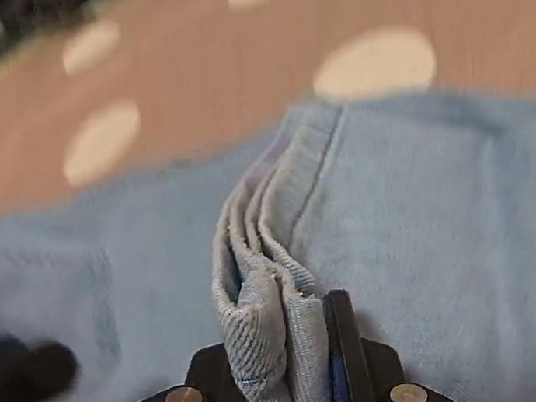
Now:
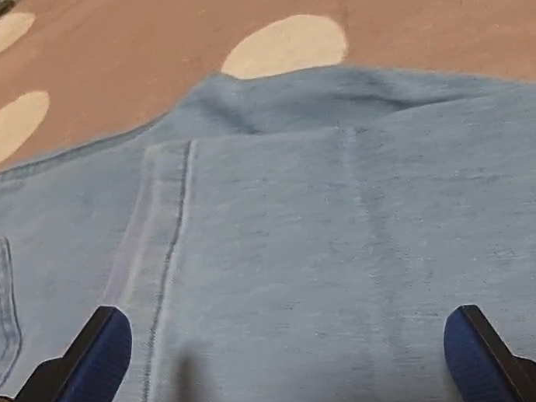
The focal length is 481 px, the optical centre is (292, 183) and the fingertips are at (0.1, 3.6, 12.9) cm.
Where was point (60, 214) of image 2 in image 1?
[163, 228]
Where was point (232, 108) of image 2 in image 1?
[337, 126]
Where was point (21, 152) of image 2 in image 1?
[116, 168]
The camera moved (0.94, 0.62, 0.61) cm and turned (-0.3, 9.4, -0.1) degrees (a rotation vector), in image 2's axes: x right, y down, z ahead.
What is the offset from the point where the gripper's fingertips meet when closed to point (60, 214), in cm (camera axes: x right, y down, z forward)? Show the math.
Match in image 1: (163, 228)
Lens distortion: too large to triangulate
Depth by eye ≈ 20.6 cm
Right of the camera ≈ -10.8 cm
Down from the camera ≈ 1.4 cm
Offset = (right, down, depth) - fingertips = (-10.8, 1.4, 20.6) - (0.1, 3.6, 12.9) = (-10.9, -2.2, 7.7) cm
Is that point where the fingertips would close? no
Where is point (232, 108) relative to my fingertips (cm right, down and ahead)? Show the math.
Match in image 1: (337, 126)
Lens distortion: small
With the camera's turn undone = (337, 126) rotated by (0.3, -9.4, 0.1) degrees = (258, 124)
Disparity in x = 258 - 232 = 26 px
Pixels from centre = 258 - 292 = -34 px
Depth = (focal length * move right - pixels from centre * move ahead) / disparity = (481 * 0.94 - (-34) * 0.61) / 26 = (452.14 - (-20.74)) / 26 = 472.88 / 26 = 18.2 cm
Right of the camera = (x - centre x) * depth / focal length = (232 - 292) * 18.2 / 481 = -2.3 cm
Down from the camera = (y - centre y) * depth / focal length = (108 - 183) * 18.2 / 481 = -2.8 cm
Offset = (right, down, depth) - fingertips = (-2.3, -2.8, 18.2) - (0.1, 3.6, 12.9) = (-2.4, -6.4, 5.3) cm
Is that point where the fingertips would close? no
